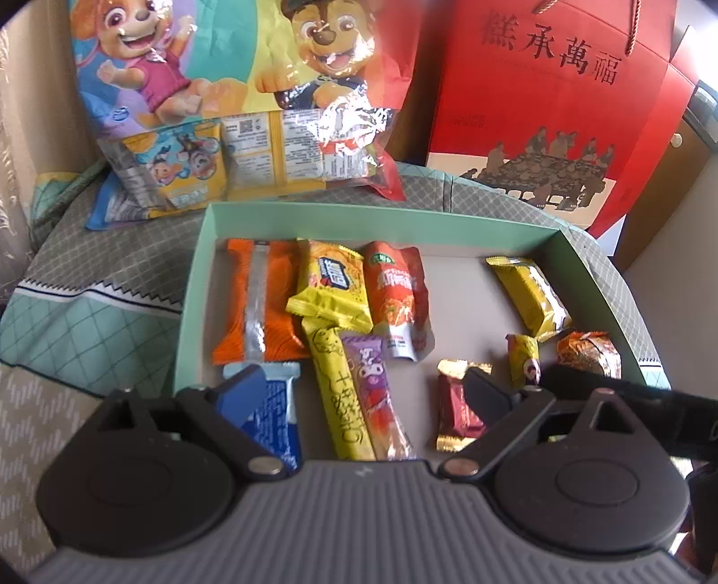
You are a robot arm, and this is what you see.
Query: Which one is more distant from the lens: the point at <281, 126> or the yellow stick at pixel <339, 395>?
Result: The point at <281, 126>.
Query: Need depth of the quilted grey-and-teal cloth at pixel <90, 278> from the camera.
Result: Approximately 23.9 centimetres.
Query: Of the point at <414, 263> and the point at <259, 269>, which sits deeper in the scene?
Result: The point at <414, 263>.
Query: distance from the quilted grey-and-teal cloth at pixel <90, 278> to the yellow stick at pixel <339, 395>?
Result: Approximately 25.8 centimetres.
